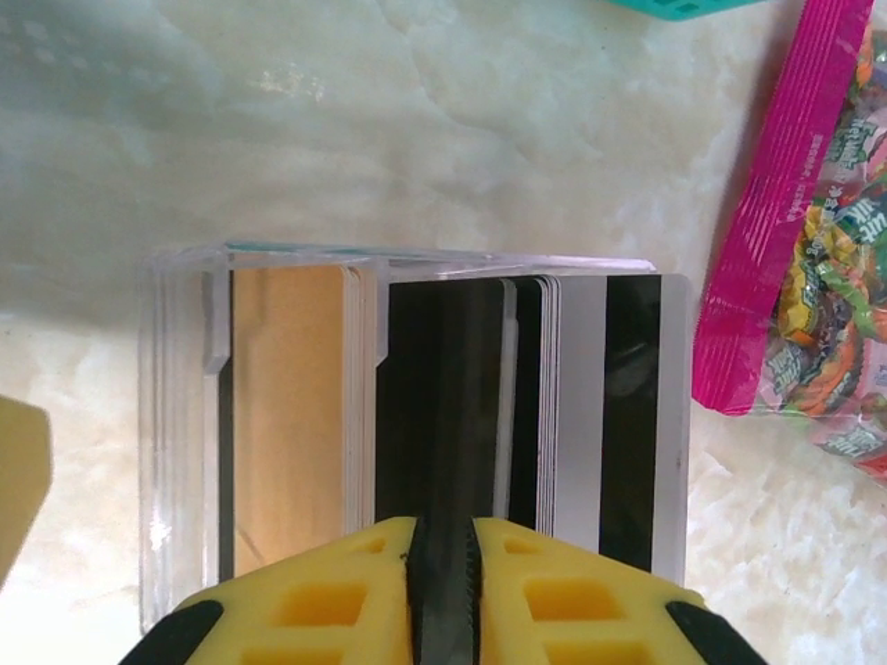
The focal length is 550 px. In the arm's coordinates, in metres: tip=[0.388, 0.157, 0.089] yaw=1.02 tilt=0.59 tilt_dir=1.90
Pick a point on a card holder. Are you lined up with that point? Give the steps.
Card holder: pixel (481, 384)
Where the gripper would land: (417, 517)
Error right in the image ≈ 0.015 m
Error up in the image ≈ 0.026 m
Image right, in the arm's axes = (cos(yaw), sin(yaw)) = (cos(1.02), sin(1.02)) = (0.523, 0.852)
Image up, in the arm's axes = (-sin(yaw), cos(yaw)) = (-0.852, 0.523)
Move = error right × image right + error up × image up = 0.015 × (0.523, 0.852) + 0.026 × (-0.852, 0.523) = (-0.014, 0.026) m
Goal = tip + move = (0.388, 0.157) + (-0.014, 0.026) = (0.374, 0.183) m
Distance to move = √((-0.014)² + 0.026²) = 0.030 m
Lined up (within 0.02 m)? 0.030 ≥ 0.02, so no
